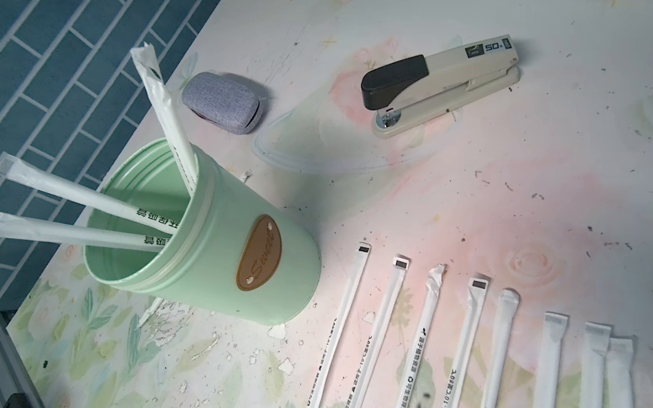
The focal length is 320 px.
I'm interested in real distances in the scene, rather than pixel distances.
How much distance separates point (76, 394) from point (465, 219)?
514 mm

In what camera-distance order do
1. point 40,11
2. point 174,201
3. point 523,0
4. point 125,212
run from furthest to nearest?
point 40,11
point 523,0
point 174,201
point 125,212

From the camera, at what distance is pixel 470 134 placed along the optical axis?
1.037ft

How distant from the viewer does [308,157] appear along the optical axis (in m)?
0.408

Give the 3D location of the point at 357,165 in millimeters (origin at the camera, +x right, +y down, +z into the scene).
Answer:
(38, -39, 367)

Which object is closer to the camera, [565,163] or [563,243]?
[563,243]

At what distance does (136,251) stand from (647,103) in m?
0.437

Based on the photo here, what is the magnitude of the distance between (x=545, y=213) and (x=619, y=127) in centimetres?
9.4

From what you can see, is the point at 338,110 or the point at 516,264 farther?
the point at 338,110

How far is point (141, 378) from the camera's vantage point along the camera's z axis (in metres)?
0.384

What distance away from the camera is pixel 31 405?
0.453 meters

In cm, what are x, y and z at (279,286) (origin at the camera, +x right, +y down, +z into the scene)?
(-3.9, 6.7, 27.7)

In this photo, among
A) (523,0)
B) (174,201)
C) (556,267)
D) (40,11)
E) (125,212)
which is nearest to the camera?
(556,267)

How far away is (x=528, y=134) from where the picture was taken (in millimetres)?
287

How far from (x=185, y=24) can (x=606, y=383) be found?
0.845m

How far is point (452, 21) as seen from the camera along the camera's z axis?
0.393 m

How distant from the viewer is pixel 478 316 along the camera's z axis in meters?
0.240

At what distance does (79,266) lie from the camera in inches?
21.52

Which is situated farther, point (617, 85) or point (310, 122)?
point (310, 122)

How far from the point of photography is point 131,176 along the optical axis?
26.9cm

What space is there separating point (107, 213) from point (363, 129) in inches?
10.15

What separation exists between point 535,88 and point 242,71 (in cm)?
43.1

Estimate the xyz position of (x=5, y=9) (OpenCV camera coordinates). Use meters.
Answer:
(-0.454, -0.254, 0.550)
